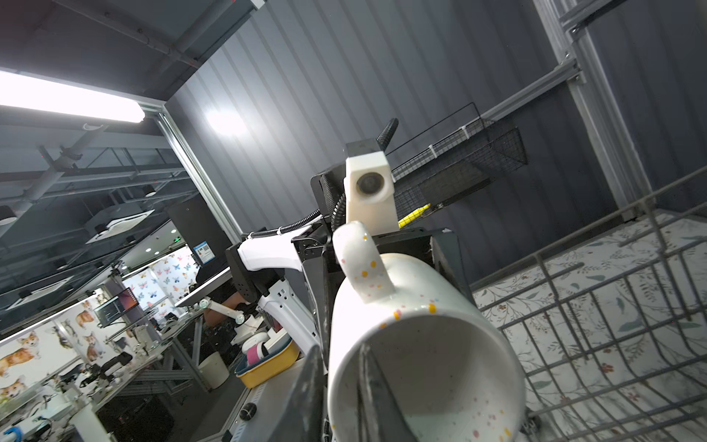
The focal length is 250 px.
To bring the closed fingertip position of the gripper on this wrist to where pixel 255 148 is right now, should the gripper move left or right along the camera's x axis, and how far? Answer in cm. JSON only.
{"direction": "left", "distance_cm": 26.2}

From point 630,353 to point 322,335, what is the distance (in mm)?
516

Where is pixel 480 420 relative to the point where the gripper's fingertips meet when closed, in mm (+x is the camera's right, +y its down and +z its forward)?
(63, 35, 15)

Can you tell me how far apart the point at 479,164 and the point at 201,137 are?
822mm

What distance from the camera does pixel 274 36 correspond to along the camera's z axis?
0.687 m

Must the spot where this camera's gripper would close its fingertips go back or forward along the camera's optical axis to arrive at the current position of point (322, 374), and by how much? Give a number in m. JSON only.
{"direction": "back", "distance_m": 0.019}

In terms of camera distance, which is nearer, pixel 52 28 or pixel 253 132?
pixel 253 132

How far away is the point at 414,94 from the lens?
666mm

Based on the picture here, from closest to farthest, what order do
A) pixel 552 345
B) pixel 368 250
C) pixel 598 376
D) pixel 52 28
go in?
pixel 368 250 < pixel 598 376 < pixel 552 345 < pixel 52 28

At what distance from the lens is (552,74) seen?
1.950ft

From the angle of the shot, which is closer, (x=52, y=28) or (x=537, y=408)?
(x=537, y=408)

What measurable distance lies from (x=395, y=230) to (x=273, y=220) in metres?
0.639

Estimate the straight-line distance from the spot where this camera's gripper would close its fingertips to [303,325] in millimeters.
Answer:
449

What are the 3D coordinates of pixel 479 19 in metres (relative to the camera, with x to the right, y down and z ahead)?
(0.342, -0.450, 0.607)

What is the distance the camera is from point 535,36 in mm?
598

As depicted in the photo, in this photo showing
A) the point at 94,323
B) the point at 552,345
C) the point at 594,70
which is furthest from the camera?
the point at 94,323

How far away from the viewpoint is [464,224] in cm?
72.1

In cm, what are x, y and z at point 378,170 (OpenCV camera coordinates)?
(2.7, -3.0, 18.0)

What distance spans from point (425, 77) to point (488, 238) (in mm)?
458

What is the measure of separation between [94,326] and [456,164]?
385.8 cm

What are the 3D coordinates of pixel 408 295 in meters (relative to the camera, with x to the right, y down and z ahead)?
(0.030, 0.034, 0.110)

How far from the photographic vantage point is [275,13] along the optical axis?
673 millimetres

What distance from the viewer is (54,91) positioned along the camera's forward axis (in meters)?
0.521

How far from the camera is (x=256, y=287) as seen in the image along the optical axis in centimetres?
50.4

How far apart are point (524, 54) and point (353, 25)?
1.417 ft

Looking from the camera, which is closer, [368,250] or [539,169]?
[368,250]

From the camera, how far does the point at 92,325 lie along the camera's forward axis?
2.711 metres
